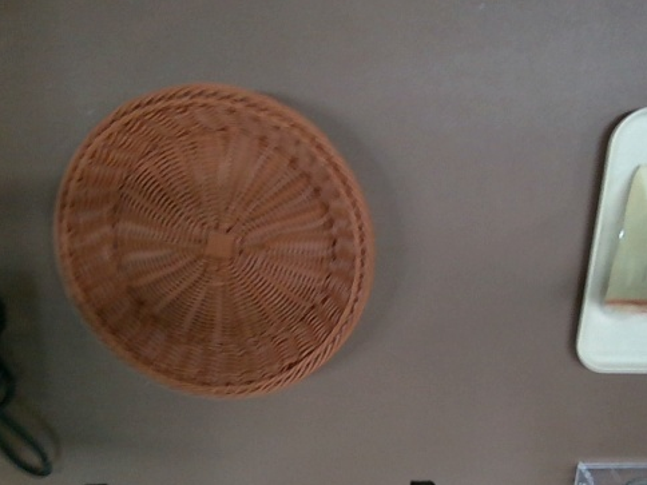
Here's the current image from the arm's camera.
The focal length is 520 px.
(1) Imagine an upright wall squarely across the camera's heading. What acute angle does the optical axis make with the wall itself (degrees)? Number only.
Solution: 14
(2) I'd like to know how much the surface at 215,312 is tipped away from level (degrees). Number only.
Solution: 5
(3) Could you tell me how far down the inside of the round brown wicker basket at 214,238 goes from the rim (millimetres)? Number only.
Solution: 46
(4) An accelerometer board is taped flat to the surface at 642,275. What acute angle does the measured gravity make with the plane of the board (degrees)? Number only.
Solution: 6
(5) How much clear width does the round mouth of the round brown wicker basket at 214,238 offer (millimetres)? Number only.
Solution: 273
